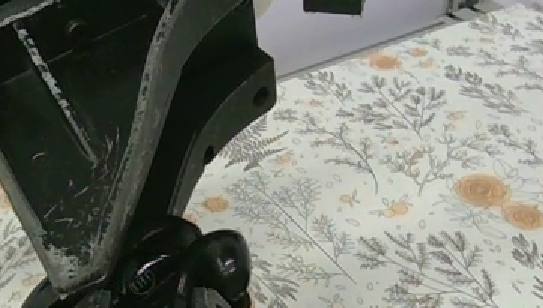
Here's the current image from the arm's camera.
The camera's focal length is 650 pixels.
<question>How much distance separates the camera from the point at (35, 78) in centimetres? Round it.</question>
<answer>17 centimeters</answer>
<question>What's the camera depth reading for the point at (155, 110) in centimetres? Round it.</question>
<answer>17 centimeters</answer>
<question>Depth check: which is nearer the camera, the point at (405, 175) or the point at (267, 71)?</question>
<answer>the point at (267, 71)</answer>
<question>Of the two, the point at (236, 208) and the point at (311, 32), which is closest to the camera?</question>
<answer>the point at (236, 208)</answer>
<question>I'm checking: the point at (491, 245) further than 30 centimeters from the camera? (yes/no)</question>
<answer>yes</answer>
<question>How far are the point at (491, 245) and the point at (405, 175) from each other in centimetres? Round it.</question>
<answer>10 centimeters</answer>
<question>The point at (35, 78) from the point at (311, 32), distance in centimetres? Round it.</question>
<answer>64 centimeters</answer>
